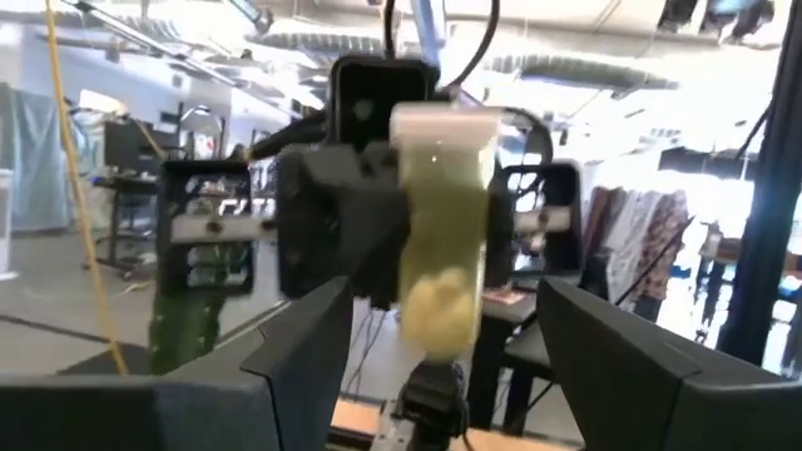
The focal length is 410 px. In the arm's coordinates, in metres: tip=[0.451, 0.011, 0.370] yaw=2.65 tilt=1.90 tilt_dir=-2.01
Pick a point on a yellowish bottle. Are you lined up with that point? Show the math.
Yellowish bottle: at (444, 137)
Going straight down, the gripper lands at: (441, 300)
Error right in the picture ≈ -0.006 m
Error up in the picture ≈ -0.011 m, after correcting for the viewing angle (in raw pixels, the point is above the landing spot)
Picture right, in the arm's axes = (cos(yaw), sin(yaw)) = (cos(2.65), sin(2.65)) = (-0.882, 0.472)
Picture up, in the arm's axes = (-sin(yaw), cos(yaw)) = (-0.472, -0.882)
Move = error right × picture right + error up × picture up = -0.006 × (-0.882, 0.472) + (-0.011) × (-0.472, -0.882) = (0.010, 0.007) m
Target = tip + move = (0.451, 0.011) + (0.010, 0.007) = (0.461, 0.018) m
Distance to move = √(0.010² + 0.007²) = 0.012 m
Lined up (within 0.02 m)? 0.012 < 0.02, so yes
